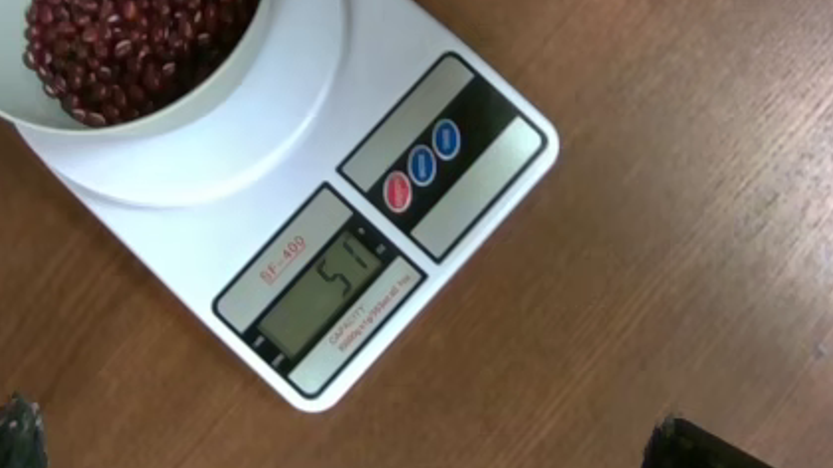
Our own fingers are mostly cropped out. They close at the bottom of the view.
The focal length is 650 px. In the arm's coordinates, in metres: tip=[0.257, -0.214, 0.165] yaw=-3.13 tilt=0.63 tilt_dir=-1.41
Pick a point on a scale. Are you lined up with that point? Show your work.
Scale: pixel (306, 209)
Going straight down, the gripper lands at: (395, 373)
Offset right in the image ~ -0.034 m
Offset up in the image ~ 0.064 m
Image right, in the arm's axes = (cos(yaw), sin(yaw)) = (cos(-3.13), sin(-3.13)) = (-1.000, -0.012)
Image up, in the arm's axes = (-sin(yaw), cos(yaw)) = (0.012, -1.000)
Move = offset right * image right + offset up * image up = -0.034 * (-1.000, -0.012) + 0.064 * (0.012, -1.000) = (0.035, -0.064) m
Target = tip + move = (0.257, -0.214) + (0.035, -0.064) = (0.292, -0.278) m
Length of the move = sqrt(0.035**2 + (-0.064)**2) = 0.073 m
Lined up (within 0.02 m)? 0.073 >= 0.02, so no
